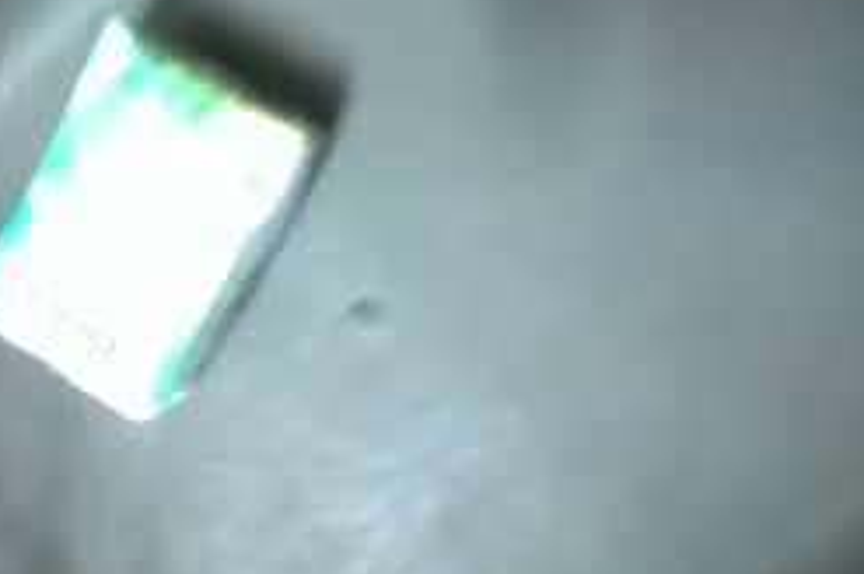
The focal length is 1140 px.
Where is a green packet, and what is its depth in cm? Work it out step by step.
Pixel: (176, 166)
Endpoints: (64, 377), (220, 76)
Size in the image = √((220 - 64)² + (377 - 76)²) = 339 px
Physical size ≈ 7.6 cm
Depth = focal length × physical size / size in the image = 1140 × 7.6 / 339 = 25.6 cm
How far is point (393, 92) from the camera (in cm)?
26.4
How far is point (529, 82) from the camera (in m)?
0.257
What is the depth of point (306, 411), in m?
0.270
